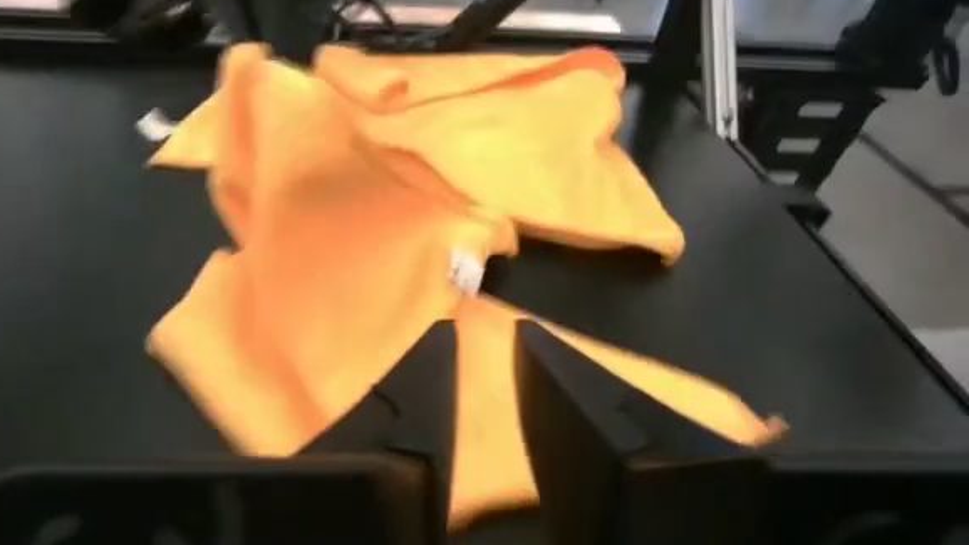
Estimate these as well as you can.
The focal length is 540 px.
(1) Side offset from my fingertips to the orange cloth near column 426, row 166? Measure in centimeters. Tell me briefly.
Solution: From here, 1.8 cm left.
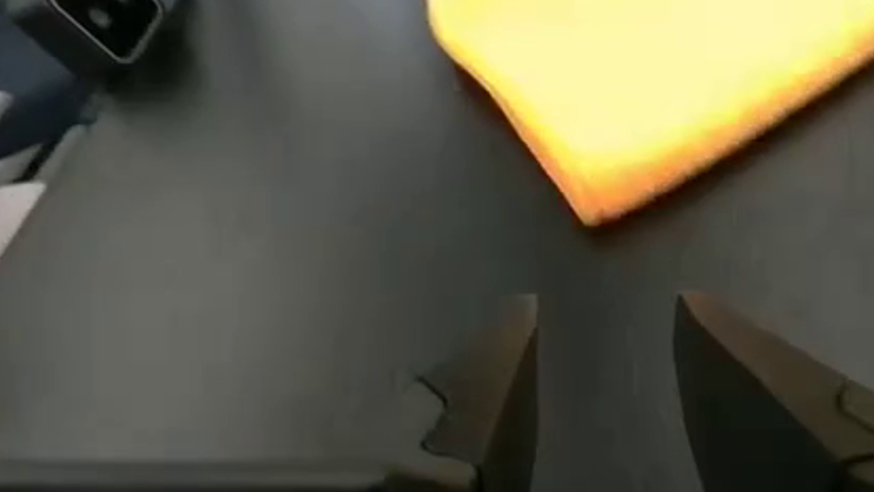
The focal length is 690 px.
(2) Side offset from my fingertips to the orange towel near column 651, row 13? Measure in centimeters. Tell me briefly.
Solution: From here, 2.5 cm right.
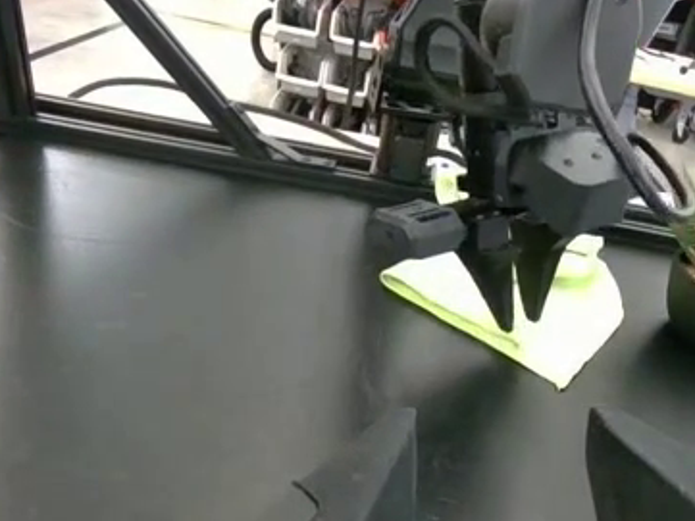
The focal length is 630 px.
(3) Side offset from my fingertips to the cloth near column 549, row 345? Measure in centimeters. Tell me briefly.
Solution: From here, 6.6 cm right.
